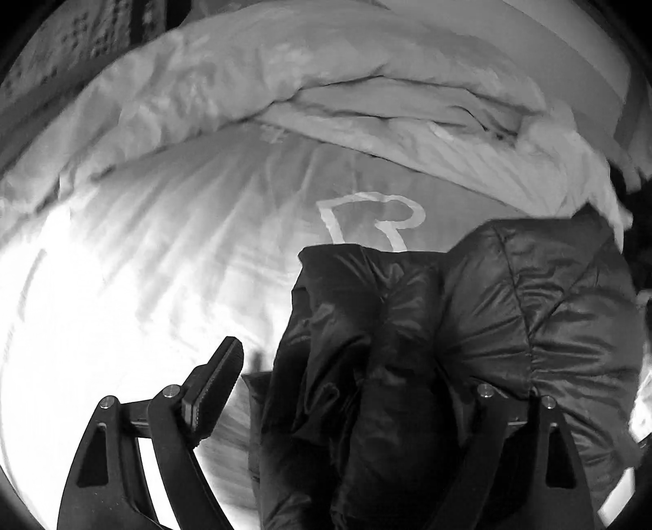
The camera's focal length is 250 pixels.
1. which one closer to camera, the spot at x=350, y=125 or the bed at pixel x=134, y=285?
bed at pixel x=134, y=285
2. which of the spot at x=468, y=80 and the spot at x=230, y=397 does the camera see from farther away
spot at x=468, y=80
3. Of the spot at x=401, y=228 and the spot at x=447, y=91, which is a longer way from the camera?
spot at x=447, y=91
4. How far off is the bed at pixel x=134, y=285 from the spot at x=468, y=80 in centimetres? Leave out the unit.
61.4
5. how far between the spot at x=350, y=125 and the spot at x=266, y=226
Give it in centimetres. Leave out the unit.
23.3
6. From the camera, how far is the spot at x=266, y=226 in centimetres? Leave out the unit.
21.4
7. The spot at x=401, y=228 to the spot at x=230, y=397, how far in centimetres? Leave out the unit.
20.7
